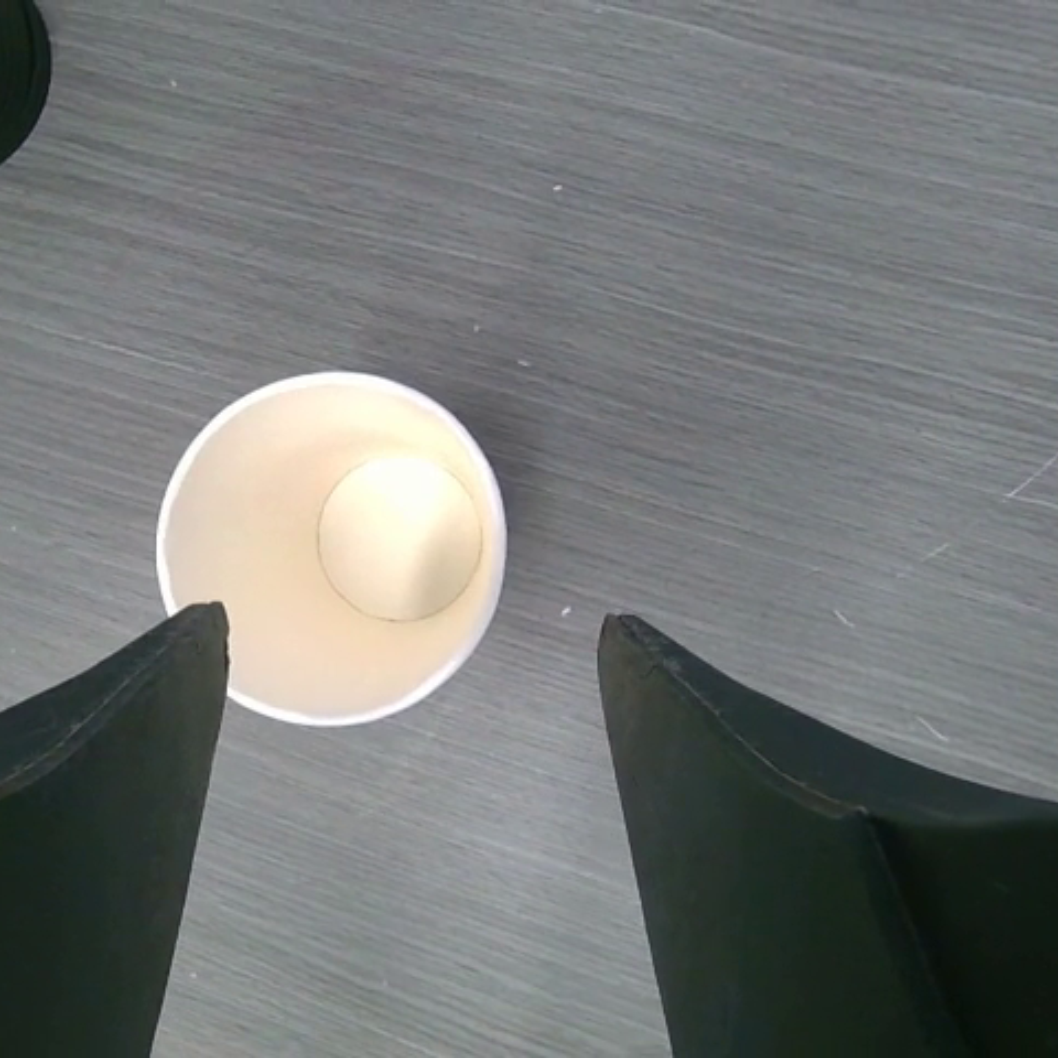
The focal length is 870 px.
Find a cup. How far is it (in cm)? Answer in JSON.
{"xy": [336, 508], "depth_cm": 31.6}
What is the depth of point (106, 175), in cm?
33.6
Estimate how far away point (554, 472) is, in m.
0.312
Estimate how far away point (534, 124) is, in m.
0.311
